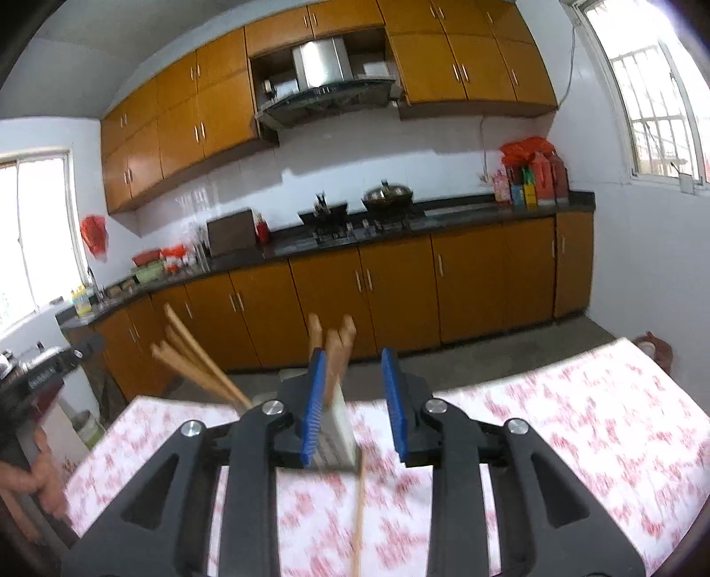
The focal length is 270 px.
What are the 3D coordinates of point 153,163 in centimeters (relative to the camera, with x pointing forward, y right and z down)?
(145.5, -149.1, -93.7)

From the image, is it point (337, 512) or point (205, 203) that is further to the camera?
point (205, 203)

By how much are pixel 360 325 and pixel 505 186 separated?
140.5 centimetres

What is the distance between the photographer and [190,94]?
4.193 ft

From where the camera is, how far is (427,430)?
7.4cm

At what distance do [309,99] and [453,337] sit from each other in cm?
162.6

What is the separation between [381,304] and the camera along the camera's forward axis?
148.7cm

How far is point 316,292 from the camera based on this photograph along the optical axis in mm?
1484

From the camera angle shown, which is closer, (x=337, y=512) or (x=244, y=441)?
(x=244, y=441)

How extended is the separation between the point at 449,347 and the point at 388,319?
457 millimetres

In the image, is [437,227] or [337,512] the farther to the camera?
[437,227]

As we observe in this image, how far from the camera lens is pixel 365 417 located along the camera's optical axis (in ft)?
1.385

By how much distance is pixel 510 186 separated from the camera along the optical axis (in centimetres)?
160.8

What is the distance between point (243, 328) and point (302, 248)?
63.3 cm

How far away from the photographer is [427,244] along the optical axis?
136.4 cm

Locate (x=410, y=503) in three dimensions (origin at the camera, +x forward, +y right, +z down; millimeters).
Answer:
(255, 70, 264)

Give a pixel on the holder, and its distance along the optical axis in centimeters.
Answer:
[342, 426], 28.7 centimeters

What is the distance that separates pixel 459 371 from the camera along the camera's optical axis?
53.80 inches
